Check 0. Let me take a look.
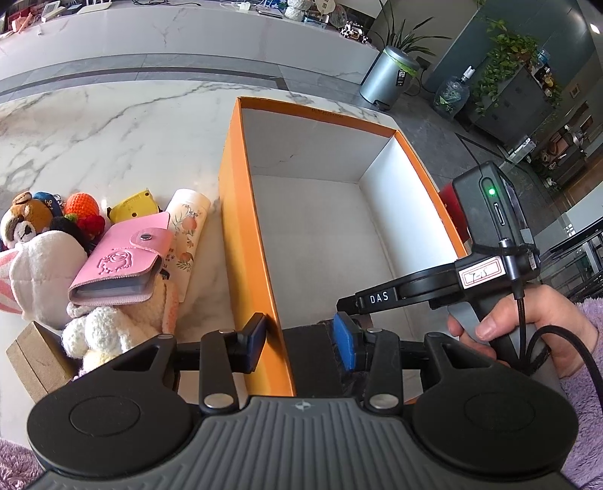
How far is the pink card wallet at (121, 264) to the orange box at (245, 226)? approximately 9.2 cm
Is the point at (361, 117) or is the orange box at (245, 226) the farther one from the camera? the point at (361, 117)
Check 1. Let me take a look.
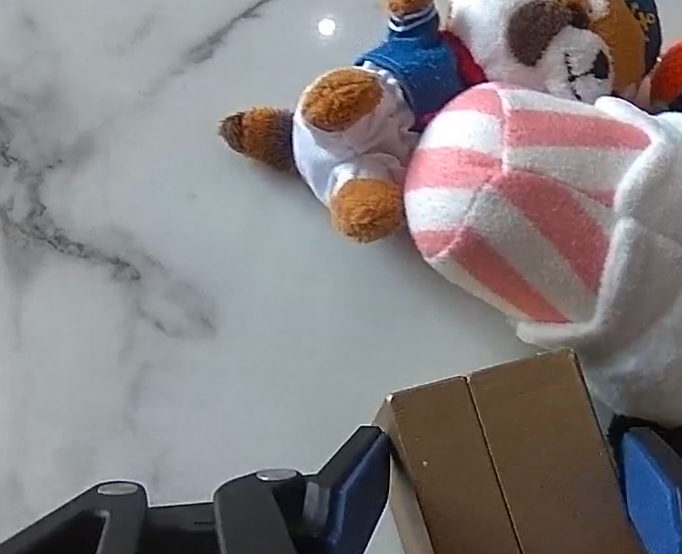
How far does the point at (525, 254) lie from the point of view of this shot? approximately 15.4 cm
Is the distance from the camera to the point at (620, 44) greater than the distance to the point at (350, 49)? no
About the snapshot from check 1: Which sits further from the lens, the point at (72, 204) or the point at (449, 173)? the point at (72, 204)
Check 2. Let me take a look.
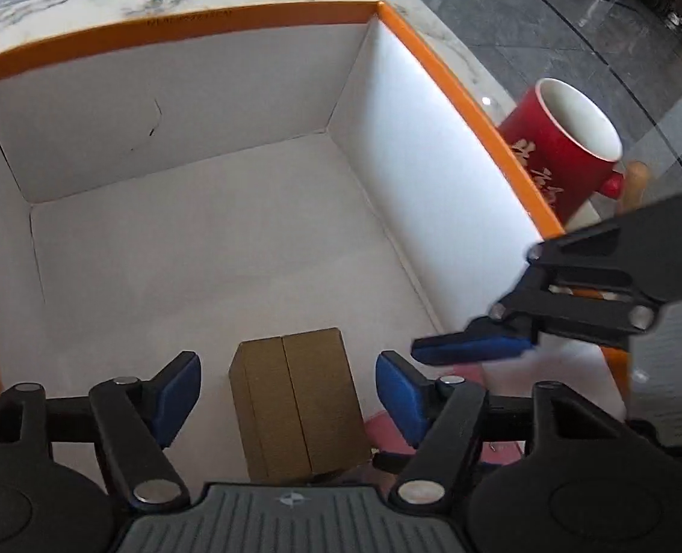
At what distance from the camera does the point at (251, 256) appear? approximately 23.9 cm
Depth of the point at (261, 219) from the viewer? approximately 25.0 cm
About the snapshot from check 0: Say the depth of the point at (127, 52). approximately 100.1 cm
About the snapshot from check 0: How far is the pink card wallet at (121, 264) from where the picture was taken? approximately 16.5 cm
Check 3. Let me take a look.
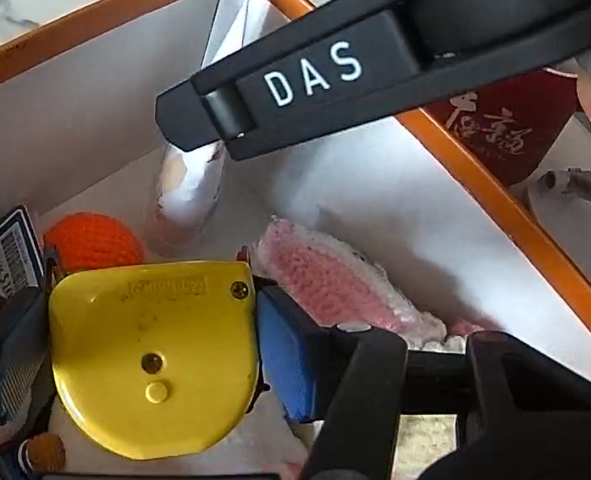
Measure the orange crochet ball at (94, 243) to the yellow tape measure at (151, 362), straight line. approximately 10.5 cm
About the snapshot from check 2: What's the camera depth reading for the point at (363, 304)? approximately 24.9 cm
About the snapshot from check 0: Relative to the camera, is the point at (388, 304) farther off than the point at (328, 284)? no
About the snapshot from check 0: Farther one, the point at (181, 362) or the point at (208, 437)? the point at (181, 362)
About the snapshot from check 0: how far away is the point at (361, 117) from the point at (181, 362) approximately 58.1 cm
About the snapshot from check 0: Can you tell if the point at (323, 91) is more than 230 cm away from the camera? no
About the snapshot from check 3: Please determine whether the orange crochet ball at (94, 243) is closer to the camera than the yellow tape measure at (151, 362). no
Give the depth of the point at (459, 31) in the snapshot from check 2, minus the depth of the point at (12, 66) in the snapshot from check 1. 94.0 cm
